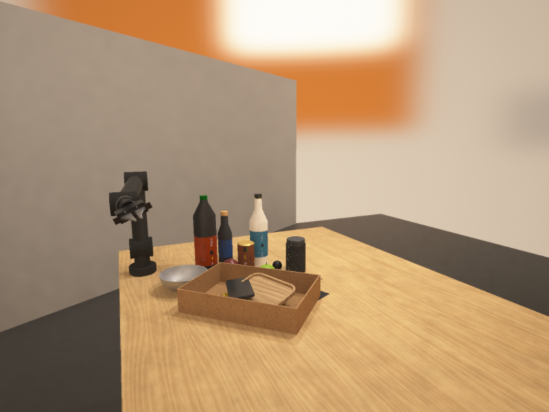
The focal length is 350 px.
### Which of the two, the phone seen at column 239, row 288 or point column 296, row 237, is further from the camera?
Point column 296, row 237.

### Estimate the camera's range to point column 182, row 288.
3.6 feet.

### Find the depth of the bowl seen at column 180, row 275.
4.3 feet.

